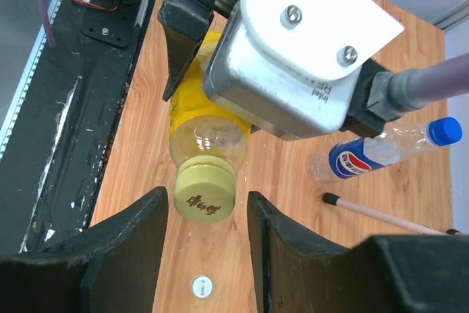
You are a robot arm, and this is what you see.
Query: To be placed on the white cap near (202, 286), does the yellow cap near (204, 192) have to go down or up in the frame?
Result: down
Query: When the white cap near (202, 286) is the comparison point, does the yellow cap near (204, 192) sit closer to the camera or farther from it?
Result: closer
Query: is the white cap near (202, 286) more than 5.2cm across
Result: no
